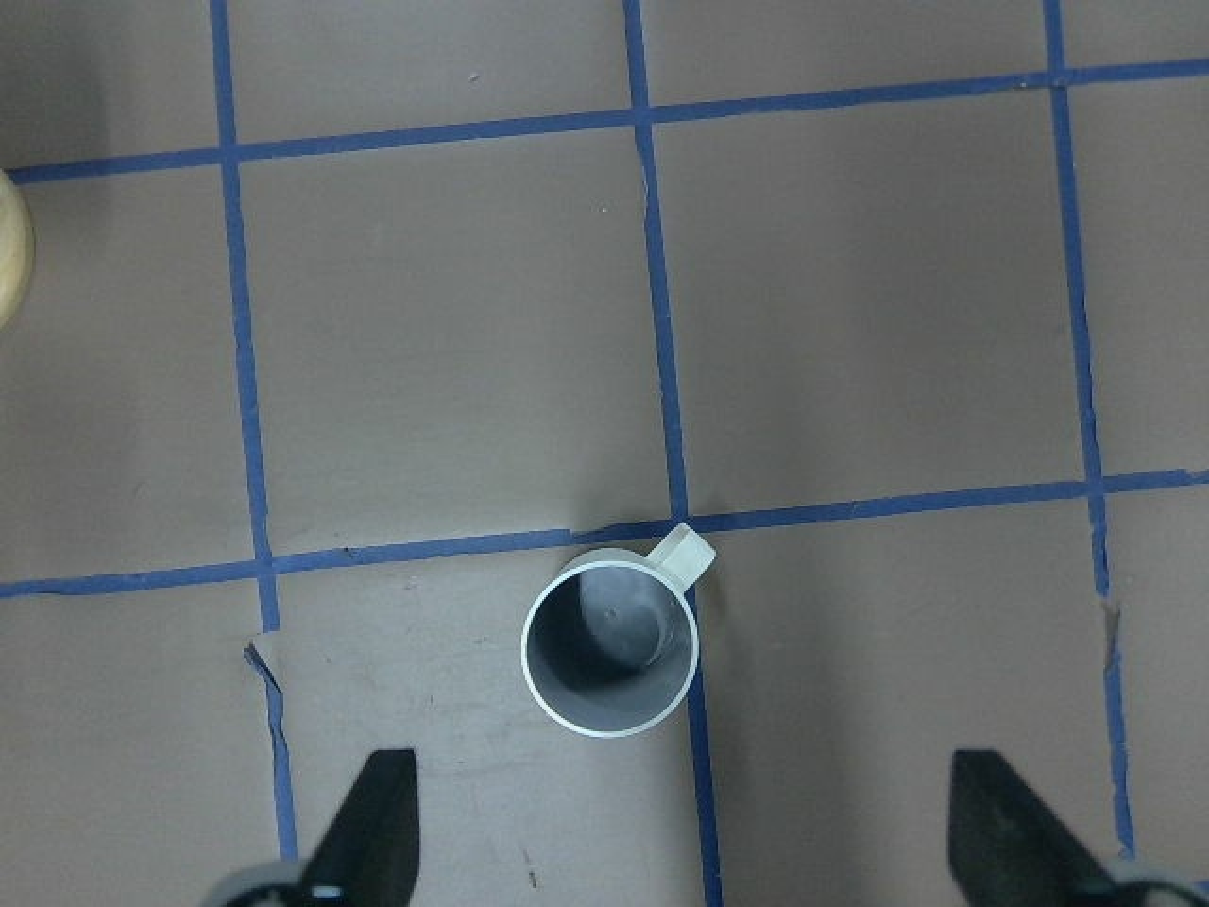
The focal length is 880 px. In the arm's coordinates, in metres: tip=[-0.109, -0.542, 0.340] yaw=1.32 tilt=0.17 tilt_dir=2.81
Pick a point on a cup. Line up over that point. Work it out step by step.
Cup: pixel (611, 647)
Spot straight below the gripper: (630, 589)
Offset right in the picture ~ -0.011 m
Offset up in the picture ~ -0.032 m
Picture right, in the arm's axes = (cos(yaw), sin(yaw)) = (cos(1.32), sin(1.32)) = (0.248, 0.969)
Picture up, in the arm's axes = (-sin(yaw), cos(yaw)) = (-0.969, 0.248)
Move = offset right * picture right + offset up * picture up = -0.011 * (0.248, 0.969) + (-0.032) * (-0.969, 0.248) = (0.028, -0.019) m
Goal = tip + move = (-0.109, -0.542) + (0.028, -0.019) = (-0.081, -0.561) m
Distance to move = sqrt(0.028**2 + (-0.019)**2) = 0.034 m
Already lined up (within 0.02 m)? 0.034 >= 0.02, so no
